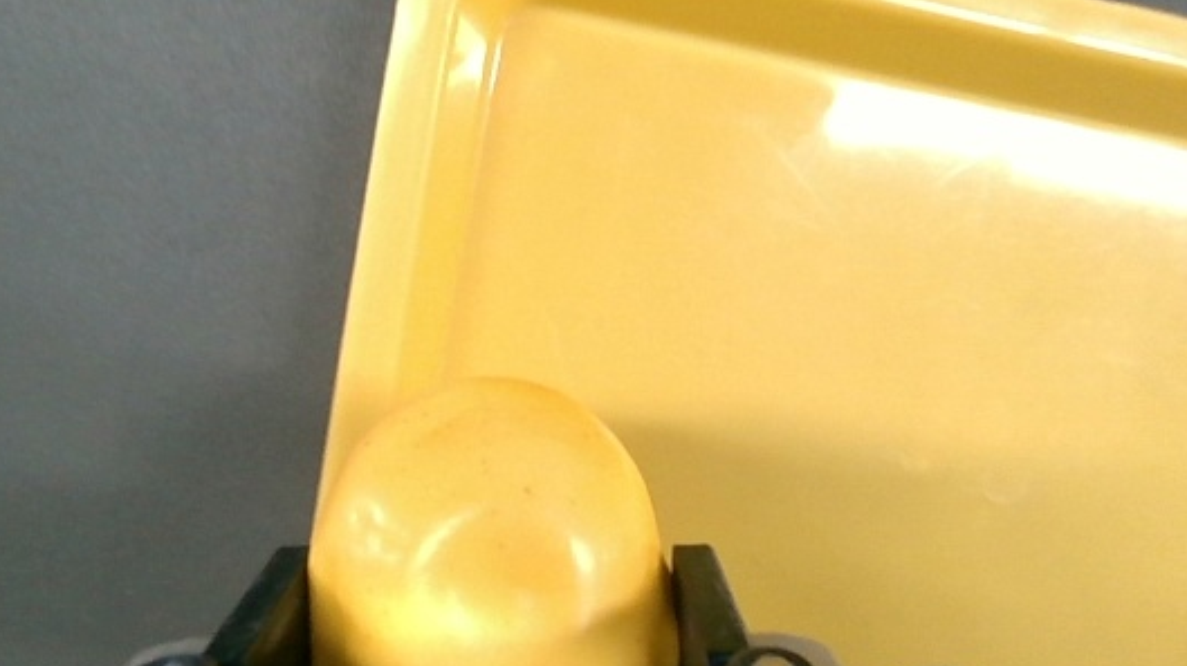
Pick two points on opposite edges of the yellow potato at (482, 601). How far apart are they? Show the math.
True size ≈ 5.9 cm
Edge pixels: (313, 604), (667, 598)
Size in the image = sqrt((667 - 313)^2 + (604 - 598)^2) = 354 px
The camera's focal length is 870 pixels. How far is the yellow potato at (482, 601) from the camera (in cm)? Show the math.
Distance from the camera = focal length * true size / size in the image = 870 * 5.9 / 354 = 14.5 cm
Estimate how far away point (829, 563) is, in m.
0.257
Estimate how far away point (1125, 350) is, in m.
0.261
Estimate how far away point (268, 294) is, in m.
0.238
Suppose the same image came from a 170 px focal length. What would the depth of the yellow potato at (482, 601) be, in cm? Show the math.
Distance from the camera = focal length * true size / size in the image = 170 * 5.9 / 354 = 2.8 cm
